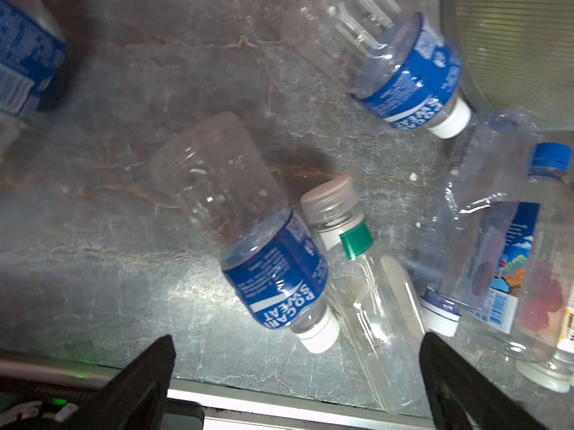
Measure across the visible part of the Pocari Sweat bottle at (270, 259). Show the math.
Physical span: about 17.9 cm
Opposite edges: (184, 131), (329, 346)
Span in pixels = sqrt((329 - 184)^2 + (346 - 131)^2) = 259 px
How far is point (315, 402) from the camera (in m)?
0.226
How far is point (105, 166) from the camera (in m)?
0.173
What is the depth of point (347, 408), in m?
0.234
